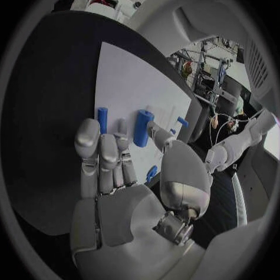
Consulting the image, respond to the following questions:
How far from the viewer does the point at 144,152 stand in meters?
0.245

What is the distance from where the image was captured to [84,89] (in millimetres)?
86

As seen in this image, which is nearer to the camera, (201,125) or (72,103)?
(72,103)

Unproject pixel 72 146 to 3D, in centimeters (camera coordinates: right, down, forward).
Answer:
(-11.7, 0.8, 10.6)

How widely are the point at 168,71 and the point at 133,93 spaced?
107 millimetres

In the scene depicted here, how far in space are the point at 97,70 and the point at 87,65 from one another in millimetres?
14

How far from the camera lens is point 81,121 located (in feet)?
0.342

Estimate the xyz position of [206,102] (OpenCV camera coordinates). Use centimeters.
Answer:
(99.1, -44.5, 87.9)

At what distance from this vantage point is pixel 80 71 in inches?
2.79

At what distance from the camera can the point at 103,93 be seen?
0.335 feet

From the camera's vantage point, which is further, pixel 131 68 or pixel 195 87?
pixel 195 87

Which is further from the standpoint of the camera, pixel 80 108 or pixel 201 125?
pixel 201 125

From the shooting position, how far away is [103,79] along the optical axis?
3.64 inches

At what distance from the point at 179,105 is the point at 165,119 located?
0.084 m

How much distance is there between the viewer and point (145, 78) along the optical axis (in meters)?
0.131

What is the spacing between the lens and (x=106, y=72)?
90 millimetres

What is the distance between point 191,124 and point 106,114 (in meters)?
0.566

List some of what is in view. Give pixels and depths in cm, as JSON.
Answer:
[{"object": "slimmer blue peg", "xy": [102, 119], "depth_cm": 9.6}, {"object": "cylinder", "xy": [142, 128], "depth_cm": 16.1}]
